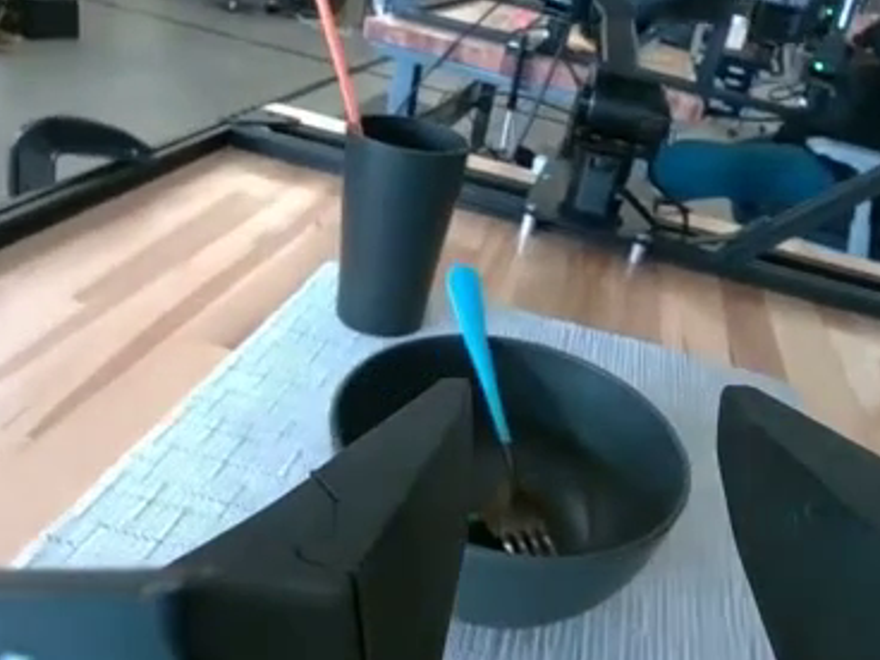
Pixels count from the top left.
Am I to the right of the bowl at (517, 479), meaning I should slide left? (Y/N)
Y
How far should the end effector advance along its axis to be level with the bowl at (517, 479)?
It's 0.231 metres.
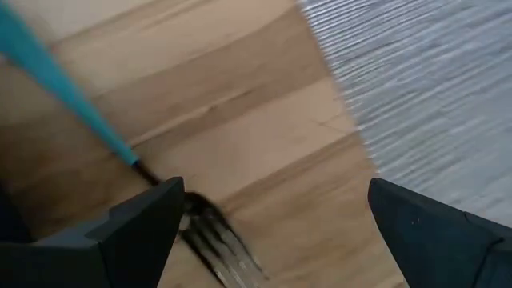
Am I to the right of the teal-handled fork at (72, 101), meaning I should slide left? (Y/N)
Y
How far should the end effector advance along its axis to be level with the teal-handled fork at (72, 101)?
It's 0.025 metres.
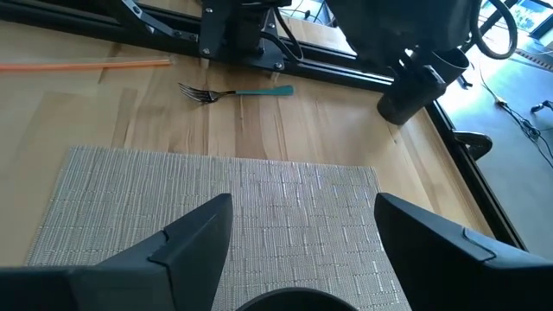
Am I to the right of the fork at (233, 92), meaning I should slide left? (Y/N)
Y
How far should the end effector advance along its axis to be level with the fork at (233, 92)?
It's 0.306 metres.
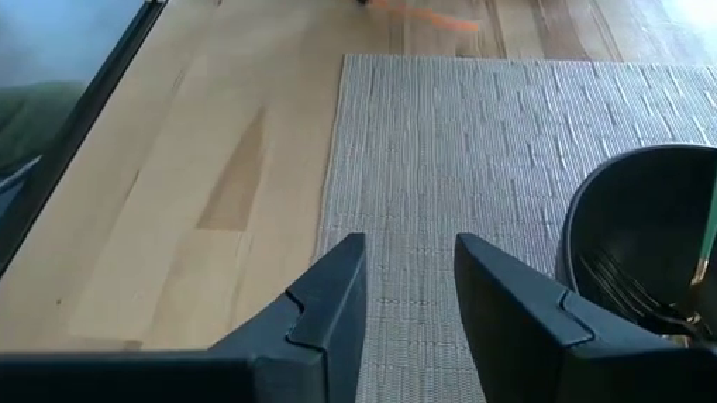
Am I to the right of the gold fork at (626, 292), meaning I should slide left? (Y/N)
N
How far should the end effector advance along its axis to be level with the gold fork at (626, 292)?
It's 0.101 metres.
